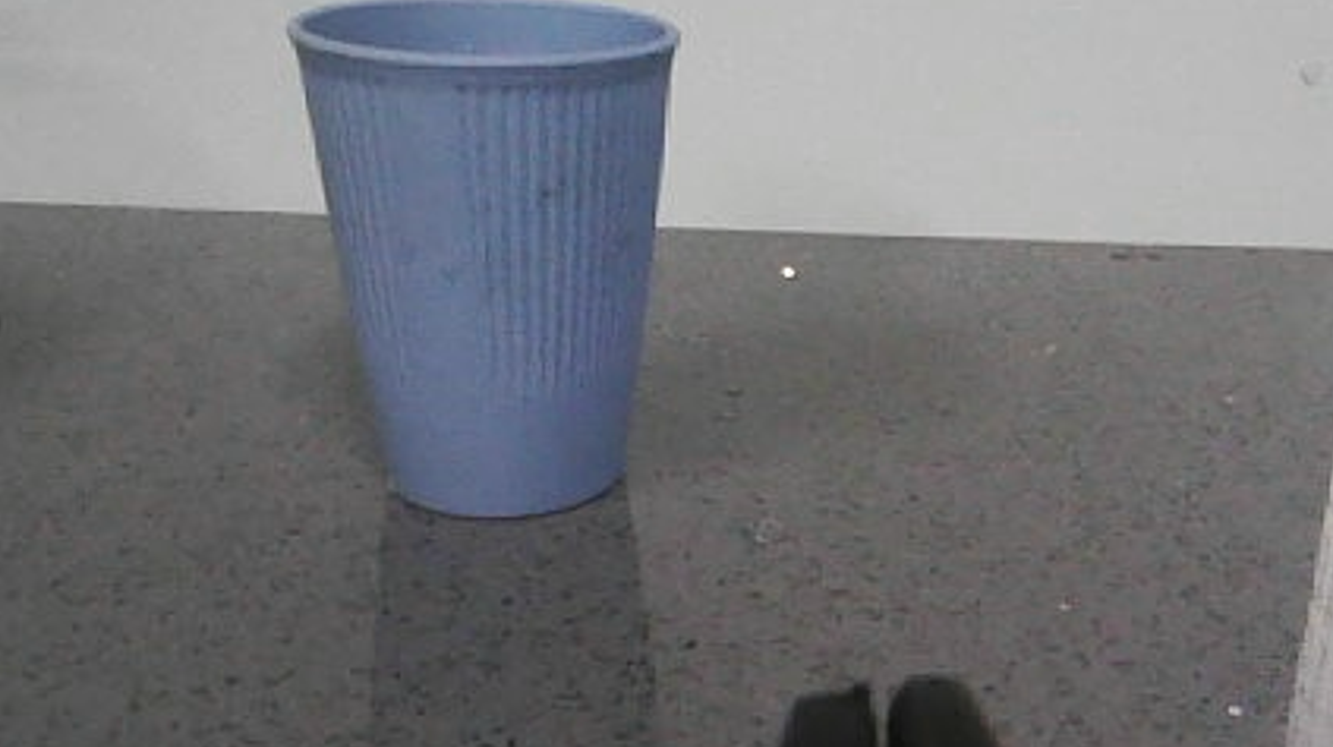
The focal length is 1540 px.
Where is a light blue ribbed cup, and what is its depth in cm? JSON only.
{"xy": [483, 127], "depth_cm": 30.5}
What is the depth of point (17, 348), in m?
0.44
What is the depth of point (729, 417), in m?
0.42
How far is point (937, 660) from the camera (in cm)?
30.8
